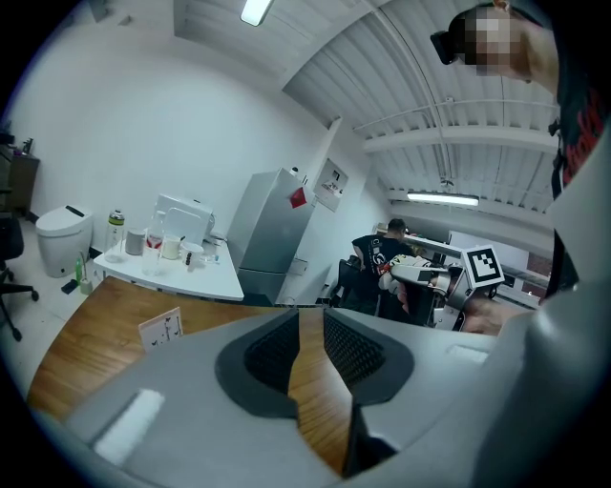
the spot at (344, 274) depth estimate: 208.3 cm
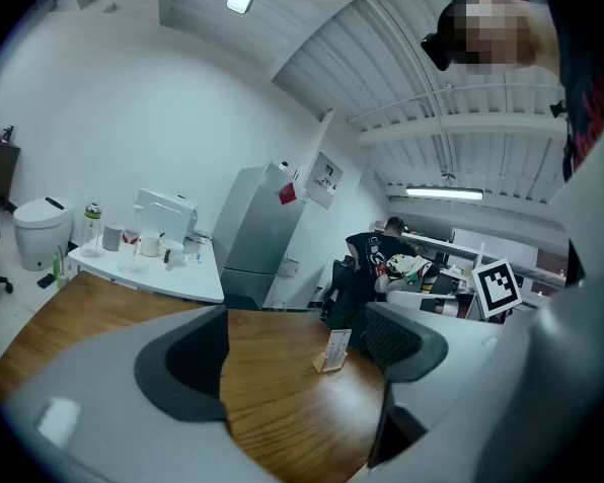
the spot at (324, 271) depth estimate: 233.1 cm
